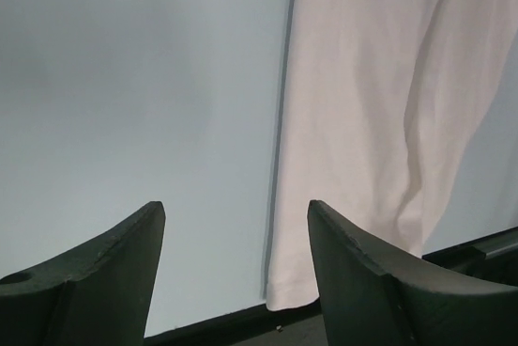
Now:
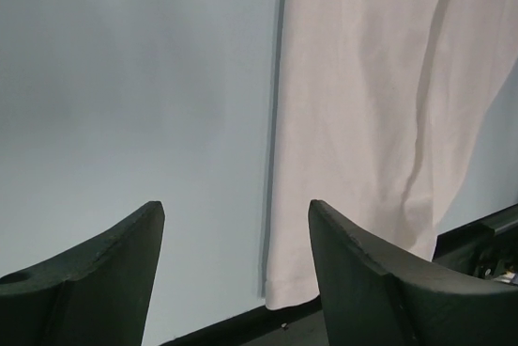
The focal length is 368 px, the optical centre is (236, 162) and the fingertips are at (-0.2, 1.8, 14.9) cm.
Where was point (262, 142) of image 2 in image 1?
[269, 149]
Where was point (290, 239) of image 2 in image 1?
[292, 243]
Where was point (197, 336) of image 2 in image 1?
[196, 329]
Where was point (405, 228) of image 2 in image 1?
[399, 240]
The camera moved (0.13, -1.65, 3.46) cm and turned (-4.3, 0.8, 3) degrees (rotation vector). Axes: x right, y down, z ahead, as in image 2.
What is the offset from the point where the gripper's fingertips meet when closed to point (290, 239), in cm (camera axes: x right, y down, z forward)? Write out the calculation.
In image 1: (292, 243)
Lens distortion: small
Without the rotation = (292, 243) rotated by (4.3, -0.8, -3) degrees = (289, 211)
Disparity in y = 211 − 239 = -28 px
Pixels from centre = 211 − 162 = 49 px
Depth = (focal length × move down − pixels from centre × move ahead) ÷ disparity = (368 × (-1.65) − 49 × 3.46) ÷ (-28) = (-607.2 − 169.54) ÷ (-28) = -776.74 ÷ (-28) = 27.7 cm
Right of the camera = (x − centre x) × depth ÷ focal length = (290 − 236) × 27.7 ÷ 368 = 4.1 cm
Down from the camera = (y − centre y) × depth ÷ focal length = (239 − 162) × 27.7 ÷ 368 = 5.8 cm
From the fingertips = (right, down, depth) − fingertips = (4.1, 5.8, 27.7) − (-0.2, 1.8, 14.9) = (4.3, 4.0, 12.8) cm
Is that point where the fingertips would close? no
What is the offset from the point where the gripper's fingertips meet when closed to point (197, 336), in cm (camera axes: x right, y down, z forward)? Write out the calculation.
In image 1: (196, 329)
Lens distortion: small
Without the rotation = (196, 329) rotated by (4.3, -0.8, -3) degrees = (200, 299)
Disparity in y = 299 − 336 = -37 px
Pixels from centre = 299 − 162 = 137 px
Depth = (focal length × move down − pixels from centre × move ahead) ÷ disparity = (368 × (-1.65) − 137 × 3.46) ÷ (-37) = (-607.2 − 474.02) ÷ (-37) = -1081.22 ÷ (-37) = 29.2 cm
Right of the camera = (x − centre x) × depth ÷ focal length = (197 − 236) × 29.2 ÷ 368 = -3.1 cm
Down from the camera = (y − centre y) × depth ÷ focal length = (336 − 162) × 29.2 ÷ 368 = 13.8 cm
From the fingertips = (right, down, depth) − fingertips = (-3.1, 13.8, 29.2) − (-0.2, 1.8, 14.9) = (-2.9, 12.0, 14.3) cm
Is that point where the fingertips would close? no
